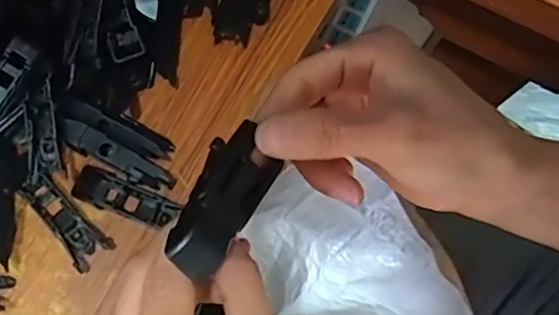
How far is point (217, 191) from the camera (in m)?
0.218
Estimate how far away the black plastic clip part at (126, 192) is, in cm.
31.9
